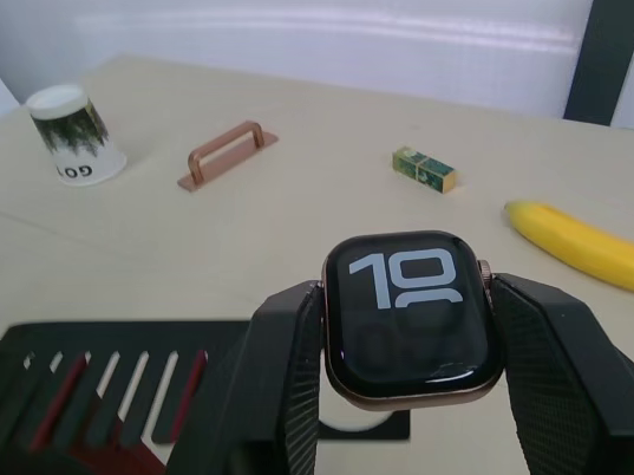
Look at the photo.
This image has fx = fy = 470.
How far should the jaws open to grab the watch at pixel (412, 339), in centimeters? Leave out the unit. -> 3.4
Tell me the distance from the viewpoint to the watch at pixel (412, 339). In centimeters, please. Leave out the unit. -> 9.1
